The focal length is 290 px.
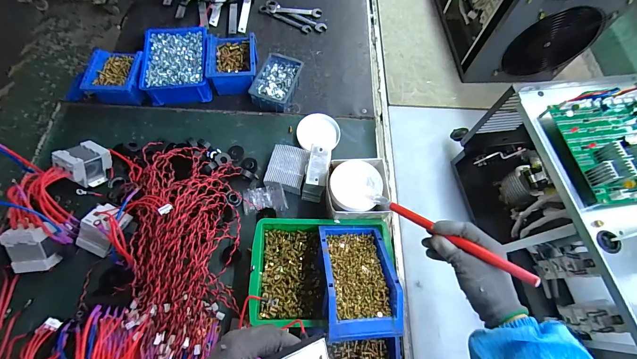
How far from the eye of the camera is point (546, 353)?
0.967ft

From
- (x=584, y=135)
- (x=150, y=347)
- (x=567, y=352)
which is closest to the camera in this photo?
(x=567, y=352)

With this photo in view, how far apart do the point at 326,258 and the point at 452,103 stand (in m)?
0.558

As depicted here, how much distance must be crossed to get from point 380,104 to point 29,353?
0.811 meters

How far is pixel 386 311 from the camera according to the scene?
44.8cm

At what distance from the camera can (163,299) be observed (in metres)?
0.481

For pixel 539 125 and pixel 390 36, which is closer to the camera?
pixel 539 125

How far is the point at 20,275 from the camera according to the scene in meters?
0.505

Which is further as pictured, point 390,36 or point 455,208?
point 390,36

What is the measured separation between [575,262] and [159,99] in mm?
877

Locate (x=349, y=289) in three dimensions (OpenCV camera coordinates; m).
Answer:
(0.050, 0.176, 0.466)

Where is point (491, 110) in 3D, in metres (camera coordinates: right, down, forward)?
(0.326, -0.130, 0.547)

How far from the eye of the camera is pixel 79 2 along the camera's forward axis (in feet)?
5.607

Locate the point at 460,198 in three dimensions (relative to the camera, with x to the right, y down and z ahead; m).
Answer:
(0.323, 0.044, 0.660)

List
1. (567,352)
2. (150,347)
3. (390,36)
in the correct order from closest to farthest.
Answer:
(567,352), (150,347), (390,36)

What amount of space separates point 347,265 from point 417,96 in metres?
0.509

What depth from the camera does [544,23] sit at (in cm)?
64.2

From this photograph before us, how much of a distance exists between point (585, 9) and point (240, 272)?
90.3 cm

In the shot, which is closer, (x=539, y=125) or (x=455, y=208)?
(x=539, y=125)

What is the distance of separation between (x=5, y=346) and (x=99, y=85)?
513 millimetres

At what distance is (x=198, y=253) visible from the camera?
488mm

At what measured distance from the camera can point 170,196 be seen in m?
0.521

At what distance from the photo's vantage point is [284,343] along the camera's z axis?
0.972 ft
